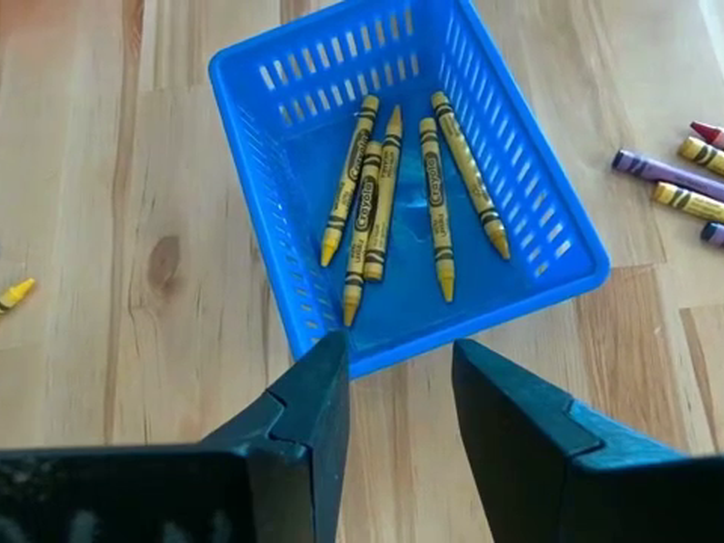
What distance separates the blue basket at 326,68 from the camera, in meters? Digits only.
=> 0.233
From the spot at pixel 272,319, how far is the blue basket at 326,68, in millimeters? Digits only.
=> 123
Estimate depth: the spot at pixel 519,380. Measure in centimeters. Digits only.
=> 8.1
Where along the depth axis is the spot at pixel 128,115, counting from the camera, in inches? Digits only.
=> 11.2
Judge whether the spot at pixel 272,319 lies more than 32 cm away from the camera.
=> no
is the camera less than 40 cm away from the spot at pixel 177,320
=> yes
